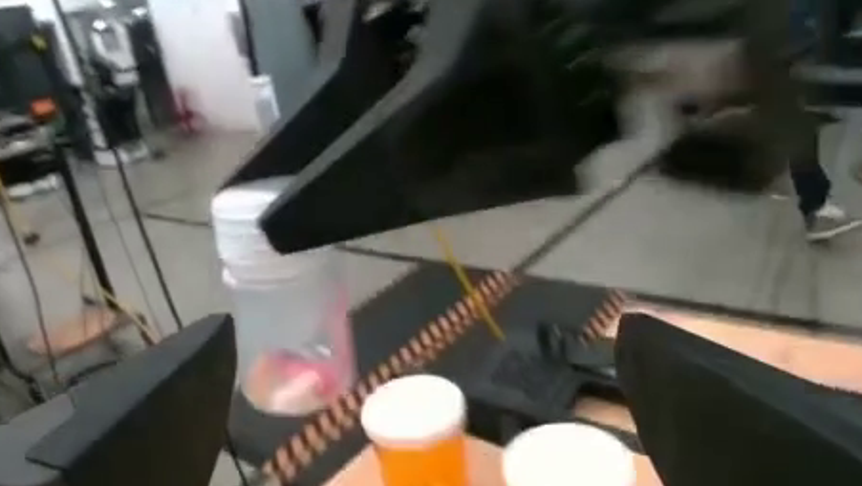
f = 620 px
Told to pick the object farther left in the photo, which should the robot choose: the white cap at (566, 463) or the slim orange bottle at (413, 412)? the slim orange bottle
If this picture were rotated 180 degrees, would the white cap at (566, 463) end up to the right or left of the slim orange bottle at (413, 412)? left
